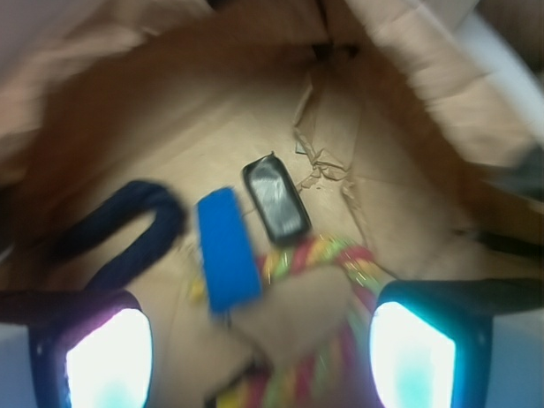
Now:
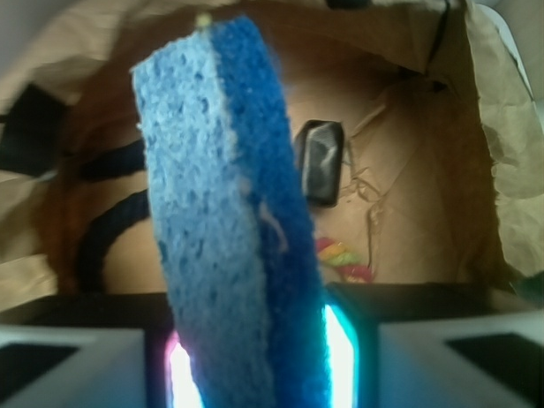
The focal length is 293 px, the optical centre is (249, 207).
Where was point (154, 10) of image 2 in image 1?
[69, 71]
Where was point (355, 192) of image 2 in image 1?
[321, 177]
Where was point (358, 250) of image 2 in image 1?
[345, 232]
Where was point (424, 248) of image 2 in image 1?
[409, 204]
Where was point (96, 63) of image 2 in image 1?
[31, 133]
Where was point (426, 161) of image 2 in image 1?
[374, 123]
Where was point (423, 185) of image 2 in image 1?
[382, 145]
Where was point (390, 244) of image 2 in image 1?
[375, 212]
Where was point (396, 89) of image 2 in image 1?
[319, 71]
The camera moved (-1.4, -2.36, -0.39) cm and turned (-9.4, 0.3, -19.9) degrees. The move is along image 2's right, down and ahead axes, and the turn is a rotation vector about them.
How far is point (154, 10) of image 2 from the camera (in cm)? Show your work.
Same point in image 1: (69, 71)
Lens distortion: too large to triangulate
Depth ~ 11.8 cm
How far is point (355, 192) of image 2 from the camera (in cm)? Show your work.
Same point in image 1: (321, 177)
Lens distortion: small
With the camera's turn undone = (321, 177) rotated by (9.4, -0.3, 19.9) degrees = (335, 155)
Disparity in y = 155 - 192 = -37 px
Pixels from centre = 155 - 207 = -52 px
Depth = (focal length * move down - pixels from centre * move ahead) / disparity = (293 * (-2.36) - (-52) * (-0.39)) / (-37) = (-691.48 - 20.28) / (-37) = -711.76 / (-37) = 19.2 cm
